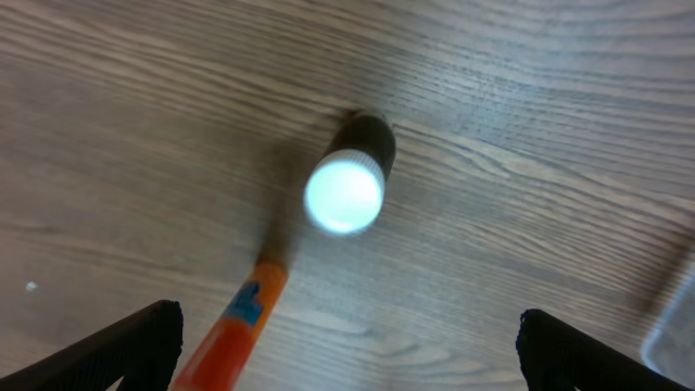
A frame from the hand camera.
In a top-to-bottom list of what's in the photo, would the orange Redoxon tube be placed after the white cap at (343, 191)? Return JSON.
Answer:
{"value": "yes"}
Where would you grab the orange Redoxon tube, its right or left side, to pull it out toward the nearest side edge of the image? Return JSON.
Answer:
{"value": "left"}
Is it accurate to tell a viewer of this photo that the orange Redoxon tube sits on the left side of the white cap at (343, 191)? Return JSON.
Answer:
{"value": "yes"}
